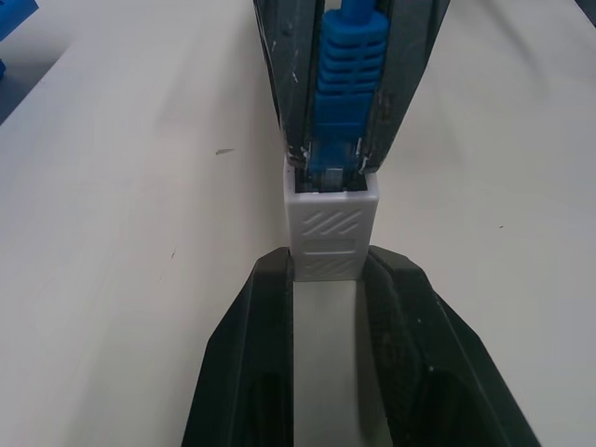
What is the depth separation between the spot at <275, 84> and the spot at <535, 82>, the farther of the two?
8.3 centimetres

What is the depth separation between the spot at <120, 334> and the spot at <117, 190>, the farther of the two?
2.9 centimetres

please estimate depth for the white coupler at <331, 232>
8.3 centimetres

